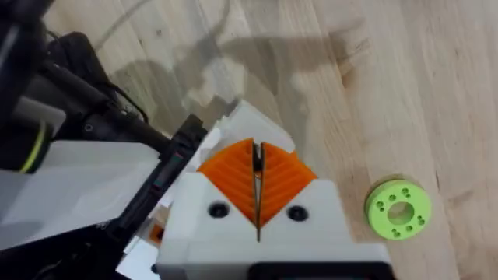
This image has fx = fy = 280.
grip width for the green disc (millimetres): 90
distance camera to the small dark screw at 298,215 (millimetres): 129
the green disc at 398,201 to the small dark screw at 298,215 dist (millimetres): 353
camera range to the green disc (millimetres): 417
